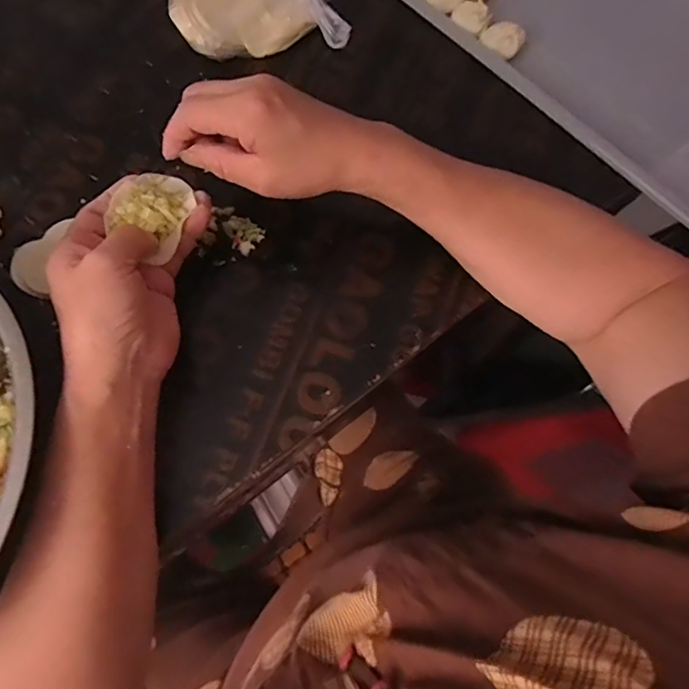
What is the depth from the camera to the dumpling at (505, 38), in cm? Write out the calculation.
Edges: (486, 28), (520, 50)
Real size across the line of sight ~ 3.4 cm
Apparent size = sqrt((520 - 486)**2 + (50 - 28)**2) = 40 px
Focal length ~ 540 px
Distance = focal length * real size / apparent size = 540 * 3.4 / 40 = 45.9 cm
